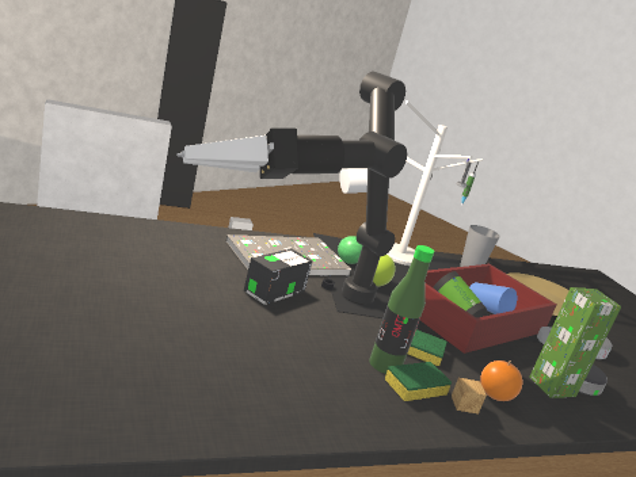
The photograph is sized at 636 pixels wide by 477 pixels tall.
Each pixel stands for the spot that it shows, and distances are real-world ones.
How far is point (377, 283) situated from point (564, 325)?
16.21 inches

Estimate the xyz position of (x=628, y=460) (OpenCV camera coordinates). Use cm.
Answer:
(126.7, 90.6, 237.6)

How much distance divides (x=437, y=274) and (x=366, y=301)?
0.632 ft

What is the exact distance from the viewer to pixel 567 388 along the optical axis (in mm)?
1100

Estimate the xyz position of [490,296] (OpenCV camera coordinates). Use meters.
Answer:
(0.386, 0.130, 1.329)

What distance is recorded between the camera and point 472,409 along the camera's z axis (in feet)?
3.237

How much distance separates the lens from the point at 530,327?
1302 millimetres

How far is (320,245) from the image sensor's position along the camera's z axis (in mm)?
1458

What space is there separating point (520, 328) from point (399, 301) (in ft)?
1.379

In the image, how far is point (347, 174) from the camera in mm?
1567

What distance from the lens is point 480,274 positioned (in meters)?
1.450

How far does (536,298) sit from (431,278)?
0.256m

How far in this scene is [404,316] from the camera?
3.262ft

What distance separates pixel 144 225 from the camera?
1.359 metres

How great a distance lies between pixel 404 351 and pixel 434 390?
8.2 centimetres

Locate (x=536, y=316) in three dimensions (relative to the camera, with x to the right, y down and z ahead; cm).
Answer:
(47.9, 17.1, 129.4)

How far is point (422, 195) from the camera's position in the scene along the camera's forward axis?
1.504m
